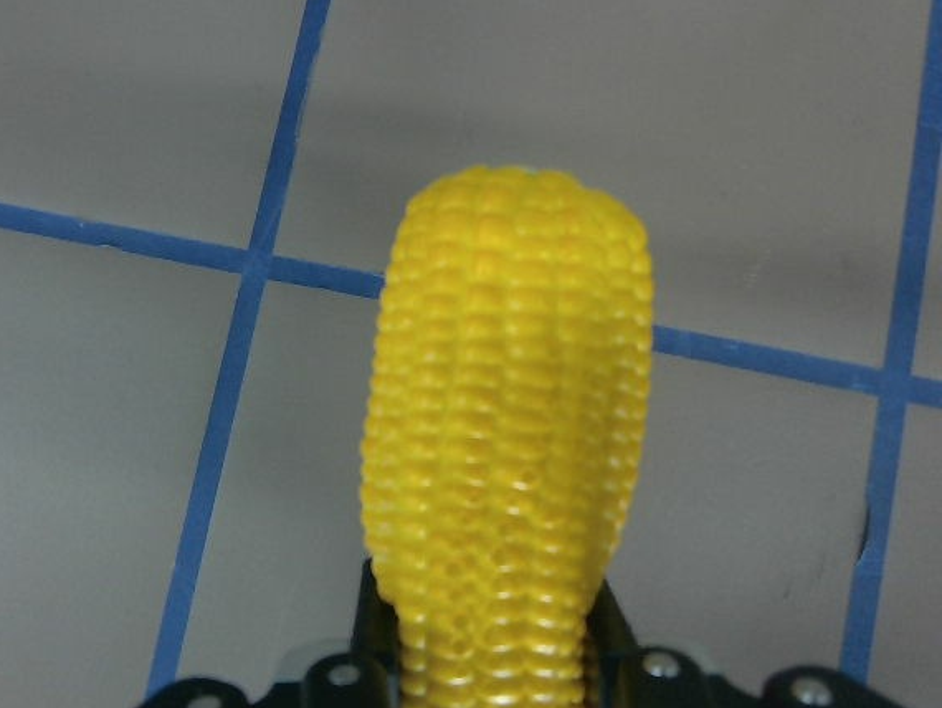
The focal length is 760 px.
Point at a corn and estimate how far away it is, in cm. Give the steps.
Position in the image: (509, 384)
Endpoints: (364, 431), (636, 467)
Size in the image = sqrt((636 - 364)**2 + (467 - 431)**2) = 274 px
Actual size ~ 5.0 cm
Depth = focal length * actual size / size in the image = 760 * 5.0 / 274 = 13.9 cm
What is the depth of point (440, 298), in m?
0.137
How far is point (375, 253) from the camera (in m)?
0.294
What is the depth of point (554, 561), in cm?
13.0
